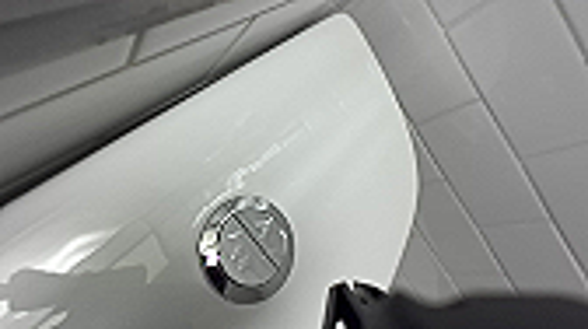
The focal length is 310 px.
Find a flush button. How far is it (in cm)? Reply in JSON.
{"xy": [246, 246], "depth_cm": 17.5}
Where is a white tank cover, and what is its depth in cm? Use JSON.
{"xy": [351, 159], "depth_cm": 24.2}
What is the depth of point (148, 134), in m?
0.163
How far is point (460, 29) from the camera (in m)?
0.284
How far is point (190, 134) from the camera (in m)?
0.174
